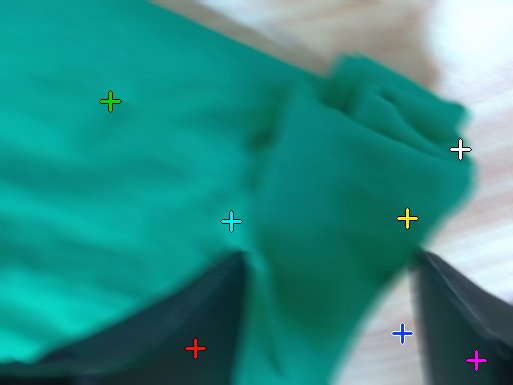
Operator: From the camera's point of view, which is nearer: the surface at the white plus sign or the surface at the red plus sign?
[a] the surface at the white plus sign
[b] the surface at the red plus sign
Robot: [b]
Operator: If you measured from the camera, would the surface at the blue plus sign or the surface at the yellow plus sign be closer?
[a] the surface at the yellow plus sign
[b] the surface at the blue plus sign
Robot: [a]
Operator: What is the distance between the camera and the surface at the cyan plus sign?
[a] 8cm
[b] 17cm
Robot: [b]
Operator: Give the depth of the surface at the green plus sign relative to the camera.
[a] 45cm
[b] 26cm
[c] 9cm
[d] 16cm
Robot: [d]
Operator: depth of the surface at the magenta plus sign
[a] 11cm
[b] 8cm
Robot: [b]
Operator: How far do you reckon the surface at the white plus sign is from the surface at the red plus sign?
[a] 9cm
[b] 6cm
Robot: [a]
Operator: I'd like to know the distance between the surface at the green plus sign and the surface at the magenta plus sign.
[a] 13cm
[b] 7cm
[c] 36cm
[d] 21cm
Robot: [a]
